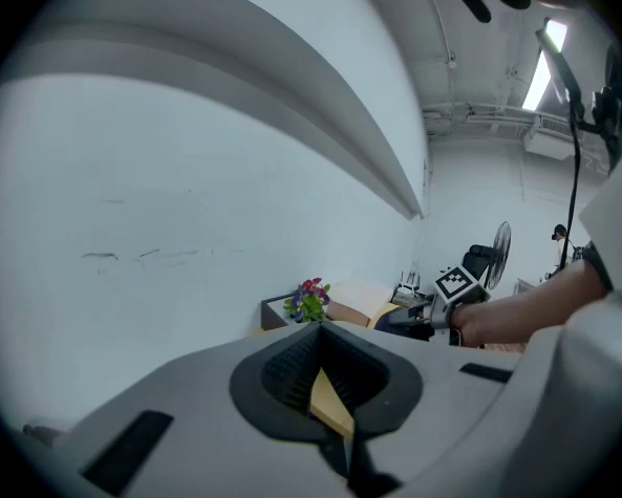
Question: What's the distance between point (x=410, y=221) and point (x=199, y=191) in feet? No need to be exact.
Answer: Approx. 8 ft.

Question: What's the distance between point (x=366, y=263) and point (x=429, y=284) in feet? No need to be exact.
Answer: Approx. 7 ft.

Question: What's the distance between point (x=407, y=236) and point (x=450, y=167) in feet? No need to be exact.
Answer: Approx. 6 ft.

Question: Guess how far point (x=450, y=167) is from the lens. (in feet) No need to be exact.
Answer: Approx. 7 ft.

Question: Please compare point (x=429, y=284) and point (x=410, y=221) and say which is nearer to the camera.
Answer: Point (x=410, y=221).

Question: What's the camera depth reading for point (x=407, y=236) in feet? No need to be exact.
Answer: Approx. 7 ft.

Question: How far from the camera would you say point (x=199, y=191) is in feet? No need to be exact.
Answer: Approx. 1 ft.

